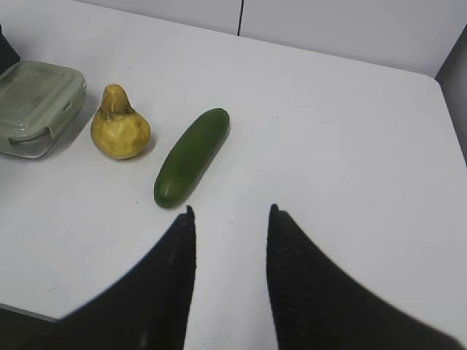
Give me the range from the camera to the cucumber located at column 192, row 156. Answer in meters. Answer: 0.430 meters.
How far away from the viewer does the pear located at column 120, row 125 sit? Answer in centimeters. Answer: 42.4 centimeters.
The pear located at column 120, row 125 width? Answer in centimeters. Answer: 6.2 centimeters.
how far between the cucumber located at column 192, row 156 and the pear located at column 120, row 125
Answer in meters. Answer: 0.092 meters.
